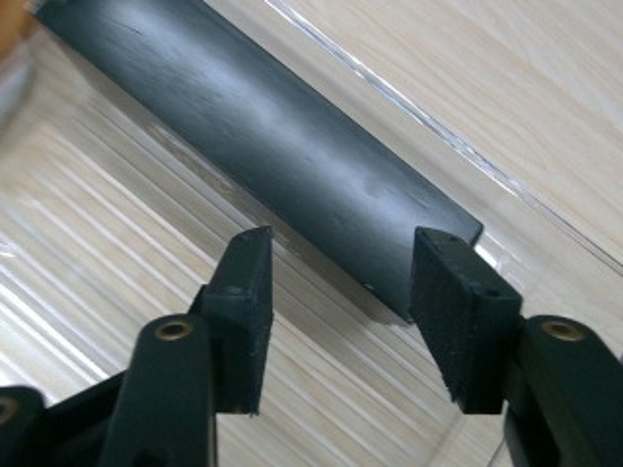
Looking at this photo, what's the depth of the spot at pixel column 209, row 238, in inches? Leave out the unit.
8.1
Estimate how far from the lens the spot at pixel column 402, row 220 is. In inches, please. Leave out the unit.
6.1
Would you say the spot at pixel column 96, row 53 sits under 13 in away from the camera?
yes
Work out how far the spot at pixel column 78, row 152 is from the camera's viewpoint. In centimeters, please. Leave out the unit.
20.5
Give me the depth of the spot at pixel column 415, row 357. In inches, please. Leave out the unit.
8.2
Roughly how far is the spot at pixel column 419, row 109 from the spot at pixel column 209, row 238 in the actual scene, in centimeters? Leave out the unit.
13.4
